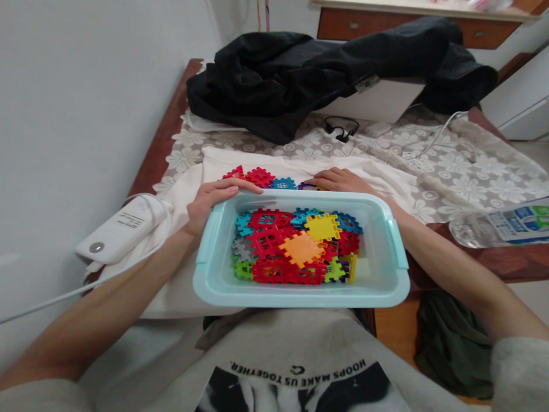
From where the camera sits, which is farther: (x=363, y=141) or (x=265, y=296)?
(x=363, y=141)

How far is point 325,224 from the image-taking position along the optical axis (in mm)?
268

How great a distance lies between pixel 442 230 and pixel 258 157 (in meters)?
0.449

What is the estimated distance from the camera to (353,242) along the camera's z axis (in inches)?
11.60

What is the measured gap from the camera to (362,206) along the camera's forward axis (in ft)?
0.913

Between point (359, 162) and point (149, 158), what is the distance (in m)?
0.494

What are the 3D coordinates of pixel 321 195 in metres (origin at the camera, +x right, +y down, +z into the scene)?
(0.068, -0.020, 0.251)

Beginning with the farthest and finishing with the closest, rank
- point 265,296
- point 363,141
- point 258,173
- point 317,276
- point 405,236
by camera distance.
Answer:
point 363,141, point 258,173, point 405,236, point 317,276, point 265,296

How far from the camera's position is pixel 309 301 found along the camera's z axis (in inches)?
7.65

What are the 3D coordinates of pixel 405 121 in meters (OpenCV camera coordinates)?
(0.398, -0.342, 0.499)

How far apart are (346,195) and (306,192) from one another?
2.24 inches

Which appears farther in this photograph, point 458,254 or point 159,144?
point 159,144

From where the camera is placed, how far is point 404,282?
195 millimetres

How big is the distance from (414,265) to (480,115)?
0.761m

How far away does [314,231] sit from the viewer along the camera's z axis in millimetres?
266

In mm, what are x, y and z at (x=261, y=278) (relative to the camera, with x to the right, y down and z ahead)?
(-17, 137, 268)

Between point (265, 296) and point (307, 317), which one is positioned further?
point (307, 317)

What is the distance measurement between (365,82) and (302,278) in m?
0.526

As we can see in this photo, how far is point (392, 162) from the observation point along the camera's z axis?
419 mm

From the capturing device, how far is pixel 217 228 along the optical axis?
236 millimetres

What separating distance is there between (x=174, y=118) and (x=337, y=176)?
480mm

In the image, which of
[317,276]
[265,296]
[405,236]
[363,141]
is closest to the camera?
[265,296]

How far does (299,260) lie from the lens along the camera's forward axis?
0.238 metres
